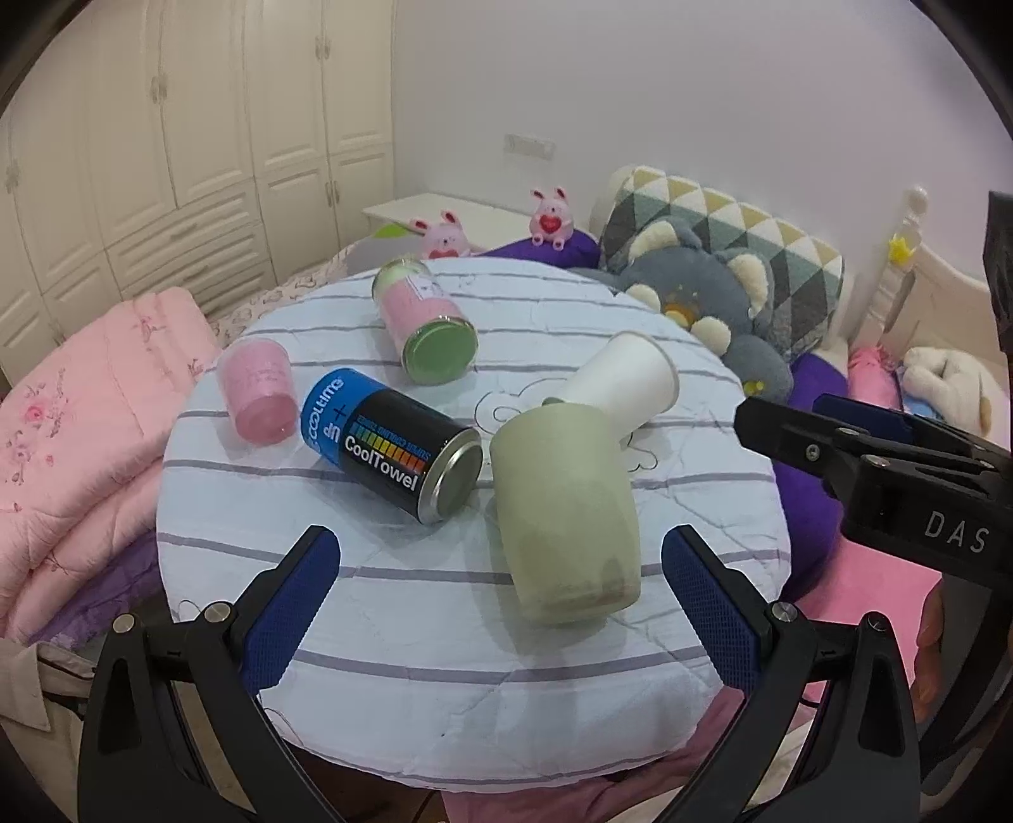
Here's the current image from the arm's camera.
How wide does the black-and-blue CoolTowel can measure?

around 2.3in

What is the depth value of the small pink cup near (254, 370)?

around 10.0in

